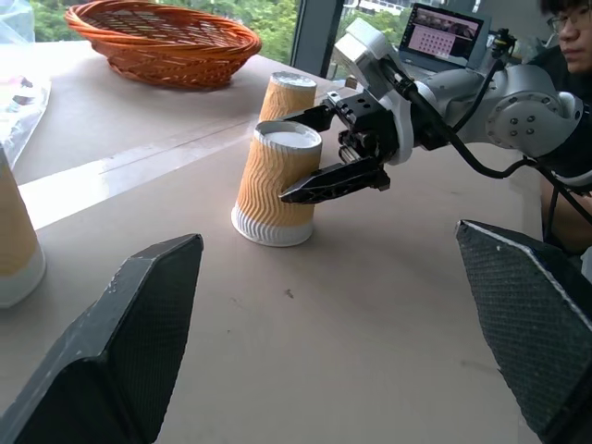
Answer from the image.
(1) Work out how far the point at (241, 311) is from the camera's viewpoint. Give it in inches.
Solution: 9.2
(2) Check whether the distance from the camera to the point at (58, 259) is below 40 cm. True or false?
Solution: true
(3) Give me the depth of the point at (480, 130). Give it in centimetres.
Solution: 30.8
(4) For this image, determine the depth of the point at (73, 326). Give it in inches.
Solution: 2.4
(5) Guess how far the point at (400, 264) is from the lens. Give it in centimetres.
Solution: 30.5
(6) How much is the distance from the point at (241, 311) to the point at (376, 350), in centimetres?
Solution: 8.8
